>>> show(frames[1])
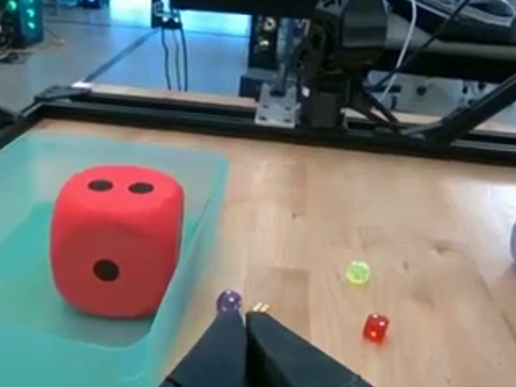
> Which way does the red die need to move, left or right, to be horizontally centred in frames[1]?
Right.
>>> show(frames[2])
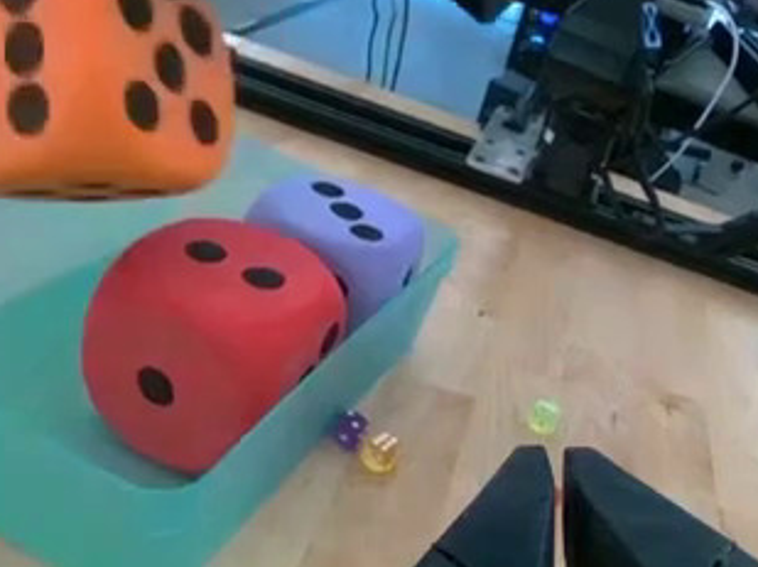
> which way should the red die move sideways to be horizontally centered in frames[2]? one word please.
Right.
